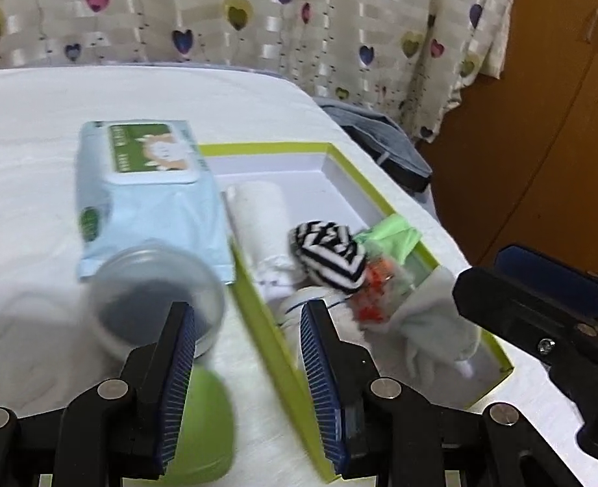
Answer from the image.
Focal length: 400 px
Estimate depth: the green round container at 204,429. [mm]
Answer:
146 mm
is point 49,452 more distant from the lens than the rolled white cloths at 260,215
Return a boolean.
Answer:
False
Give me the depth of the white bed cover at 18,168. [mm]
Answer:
292 mm
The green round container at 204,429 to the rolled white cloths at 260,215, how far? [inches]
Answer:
7 in
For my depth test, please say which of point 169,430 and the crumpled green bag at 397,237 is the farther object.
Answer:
The crumpled green bag at 397,237
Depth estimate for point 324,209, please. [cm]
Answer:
37 cm
